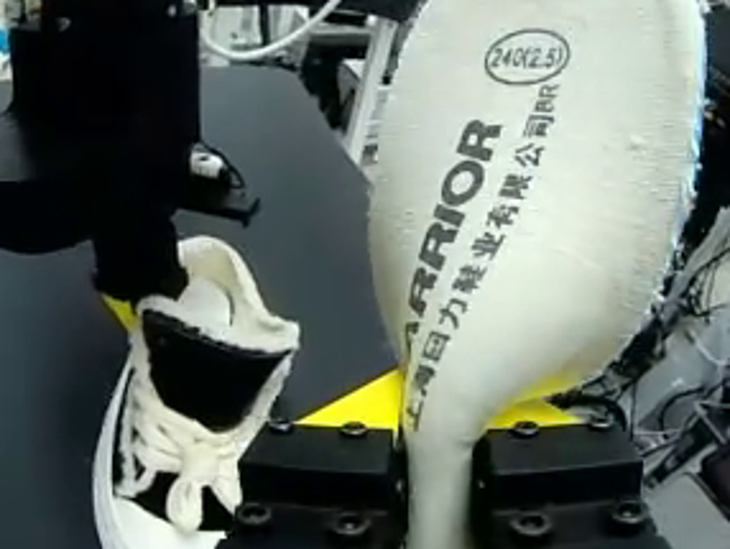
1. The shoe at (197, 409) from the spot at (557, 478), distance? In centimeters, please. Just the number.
22.7
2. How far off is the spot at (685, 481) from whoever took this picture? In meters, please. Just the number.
0.885
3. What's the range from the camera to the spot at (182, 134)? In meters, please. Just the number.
0.216
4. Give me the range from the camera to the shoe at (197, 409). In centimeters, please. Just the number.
26.6
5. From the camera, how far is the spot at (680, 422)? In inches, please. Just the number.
43.0
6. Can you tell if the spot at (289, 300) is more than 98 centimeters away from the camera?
nope
